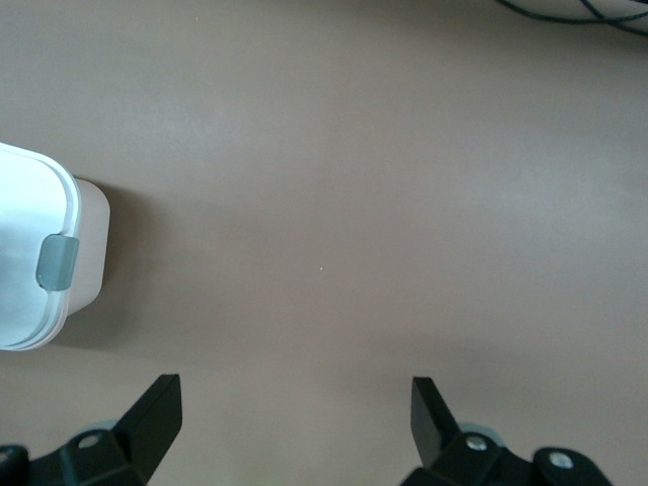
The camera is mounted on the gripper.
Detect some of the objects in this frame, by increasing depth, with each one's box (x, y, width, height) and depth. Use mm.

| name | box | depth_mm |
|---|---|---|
| white plastic container | [0, 144, 109, 206] | 449 |
| black cable | [495, 0, 153, 36] | 601 |

